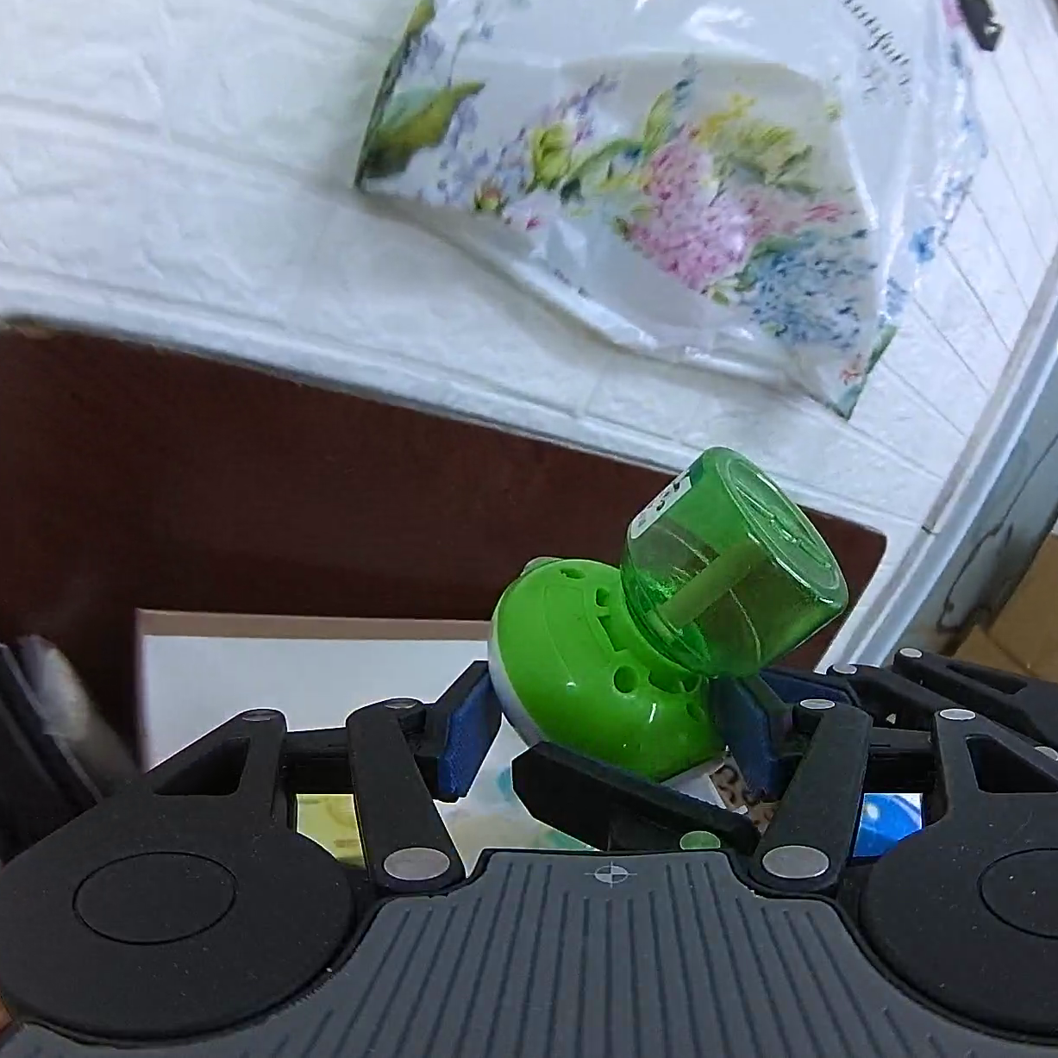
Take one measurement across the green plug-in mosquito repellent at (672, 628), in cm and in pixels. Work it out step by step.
Actual span ≈ 7.3 cm
Edge pixels: (516, 729), (819, 534)
Span in pixels = √((819 - 516)² + (729 - 534)²) = 360 px
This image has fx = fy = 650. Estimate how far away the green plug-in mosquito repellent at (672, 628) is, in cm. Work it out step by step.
Distance = focal length · actual span / span in pixels = 650 · 7.3 / 360 = 13.2 cm
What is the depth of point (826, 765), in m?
0.080
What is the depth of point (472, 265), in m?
0.322
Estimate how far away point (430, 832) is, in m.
0.067
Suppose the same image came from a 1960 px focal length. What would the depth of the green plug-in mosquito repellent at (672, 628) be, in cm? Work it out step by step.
Distance = focal length · actual span / span in pixels = 1960 · 7.3 / 360 = 39.7 cm
